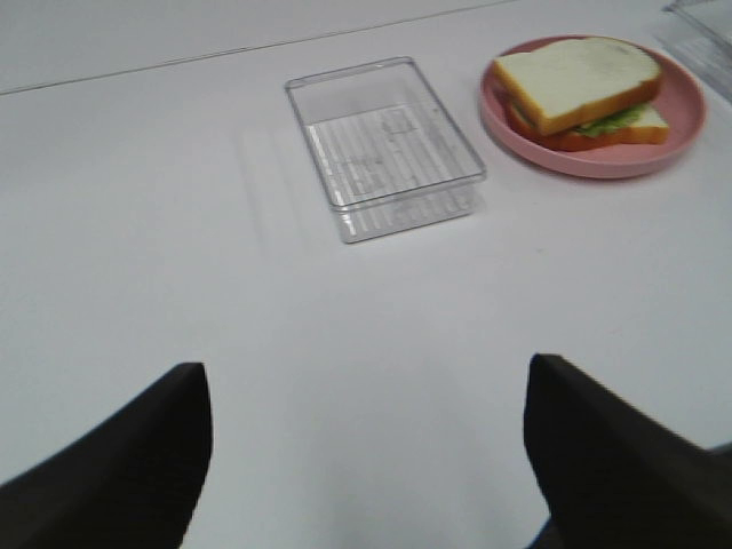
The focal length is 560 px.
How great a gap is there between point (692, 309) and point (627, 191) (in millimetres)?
127

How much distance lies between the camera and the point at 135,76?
66.1cm

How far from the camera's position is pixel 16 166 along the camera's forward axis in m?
0.563

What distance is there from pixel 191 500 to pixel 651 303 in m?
0.403

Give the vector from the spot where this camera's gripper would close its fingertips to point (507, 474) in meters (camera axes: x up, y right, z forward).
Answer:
(-0.107, 0.088, 0.229)

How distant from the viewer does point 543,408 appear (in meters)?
0.110

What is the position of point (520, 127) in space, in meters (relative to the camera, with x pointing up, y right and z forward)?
(0.116, 0.149, 0.539)

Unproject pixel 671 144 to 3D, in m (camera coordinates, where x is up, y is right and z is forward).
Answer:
(0.097, 0.284, 0.526)

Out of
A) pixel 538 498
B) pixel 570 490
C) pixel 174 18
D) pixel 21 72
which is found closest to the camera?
pixel 570 490

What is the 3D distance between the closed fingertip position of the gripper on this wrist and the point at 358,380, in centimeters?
28.1

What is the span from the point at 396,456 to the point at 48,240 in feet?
1.158

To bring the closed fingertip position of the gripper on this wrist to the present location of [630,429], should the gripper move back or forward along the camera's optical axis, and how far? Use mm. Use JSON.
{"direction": "back", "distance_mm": 34}

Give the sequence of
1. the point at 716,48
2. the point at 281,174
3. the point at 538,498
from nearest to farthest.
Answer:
the point at 538,498
the point at 281,174
the point at 716,48

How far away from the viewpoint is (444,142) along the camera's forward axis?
538 millimetres

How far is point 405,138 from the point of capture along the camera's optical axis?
0.566 m

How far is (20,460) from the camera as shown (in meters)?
0.369

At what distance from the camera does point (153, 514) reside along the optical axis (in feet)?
0.300

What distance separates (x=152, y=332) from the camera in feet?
1.407

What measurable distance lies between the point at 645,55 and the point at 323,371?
42.3 cm

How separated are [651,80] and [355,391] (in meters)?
0.388

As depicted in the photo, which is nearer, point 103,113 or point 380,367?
point 380,367

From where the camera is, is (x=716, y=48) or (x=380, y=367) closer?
(x=380, y=367)

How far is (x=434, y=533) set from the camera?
33.0 centimetres

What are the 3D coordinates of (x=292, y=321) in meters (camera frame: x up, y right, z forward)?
(-0.055, -0.055, 0.430)

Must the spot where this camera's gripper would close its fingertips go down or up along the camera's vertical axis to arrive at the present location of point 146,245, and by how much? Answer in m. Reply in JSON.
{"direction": "up", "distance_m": 0.035}

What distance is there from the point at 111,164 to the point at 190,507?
51.8 centimetres

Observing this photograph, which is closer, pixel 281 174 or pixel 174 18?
pixel 281 174
